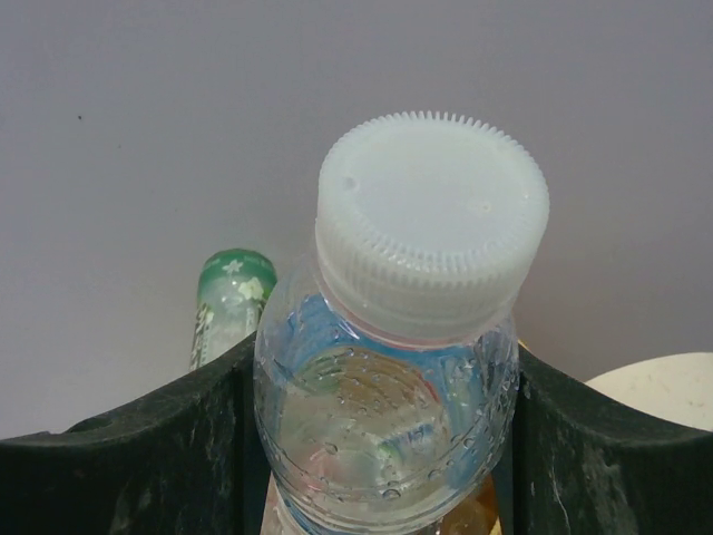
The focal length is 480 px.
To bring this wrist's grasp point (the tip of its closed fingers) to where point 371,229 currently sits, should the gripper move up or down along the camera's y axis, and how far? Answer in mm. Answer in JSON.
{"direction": "up", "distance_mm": 25}

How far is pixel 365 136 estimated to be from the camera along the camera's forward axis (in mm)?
87

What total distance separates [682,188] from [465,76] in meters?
0.21

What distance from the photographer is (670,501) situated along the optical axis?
0.148 feet

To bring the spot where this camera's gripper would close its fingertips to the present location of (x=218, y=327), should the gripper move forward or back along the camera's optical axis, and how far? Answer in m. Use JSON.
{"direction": "forward", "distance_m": 0.225}

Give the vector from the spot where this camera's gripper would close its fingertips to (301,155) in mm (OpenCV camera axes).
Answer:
(-50, -108, 240)

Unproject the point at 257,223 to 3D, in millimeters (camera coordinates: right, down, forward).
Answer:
(-85, -38, 431)

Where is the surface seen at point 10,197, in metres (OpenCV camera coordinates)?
(-0.293, -0.059, 0.436)

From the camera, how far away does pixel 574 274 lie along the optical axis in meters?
0.44

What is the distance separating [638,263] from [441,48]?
26.8 centimetres

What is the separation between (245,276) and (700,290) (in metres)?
0.43

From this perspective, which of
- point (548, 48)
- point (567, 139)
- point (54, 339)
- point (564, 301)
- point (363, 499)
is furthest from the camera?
point (54, 339)

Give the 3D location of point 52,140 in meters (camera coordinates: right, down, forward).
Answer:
(-0.236, -0.099, 0.398)

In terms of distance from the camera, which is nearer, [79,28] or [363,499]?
[363,499]

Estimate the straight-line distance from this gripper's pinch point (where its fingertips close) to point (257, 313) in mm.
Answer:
252

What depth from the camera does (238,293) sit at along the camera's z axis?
39.2 cm

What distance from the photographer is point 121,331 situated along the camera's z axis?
21.38 inches

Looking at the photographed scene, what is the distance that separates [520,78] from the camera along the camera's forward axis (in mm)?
340

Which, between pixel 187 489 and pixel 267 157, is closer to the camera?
pixel 187 489

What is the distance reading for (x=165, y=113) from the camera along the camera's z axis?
1.235 ft

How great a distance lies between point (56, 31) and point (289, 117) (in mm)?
163

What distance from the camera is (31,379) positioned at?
612mm

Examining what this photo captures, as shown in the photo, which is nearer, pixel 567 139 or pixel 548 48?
pixel 548 48

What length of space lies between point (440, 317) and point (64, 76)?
1.283 ft

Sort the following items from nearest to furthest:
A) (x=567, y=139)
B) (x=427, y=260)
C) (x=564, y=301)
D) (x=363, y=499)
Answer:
(x=427, y=260) < (x=363, y=499) < (x=567, y=139) < (x=564, y=301)

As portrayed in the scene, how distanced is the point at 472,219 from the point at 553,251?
38.2 cm

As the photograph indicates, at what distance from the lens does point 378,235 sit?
76 mm
